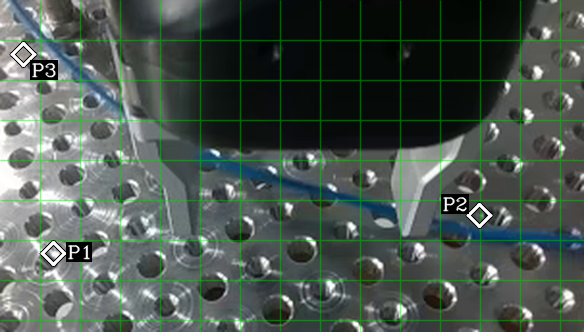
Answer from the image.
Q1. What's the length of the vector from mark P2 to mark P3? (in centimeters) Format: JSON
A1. {"value_cm": 17.4}

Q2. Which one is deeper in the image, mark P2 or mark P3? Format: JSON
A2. {"value": "mark P3"}

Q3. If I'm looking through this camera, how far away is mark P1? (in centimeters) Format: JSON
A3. {"value_cm": 17.4}

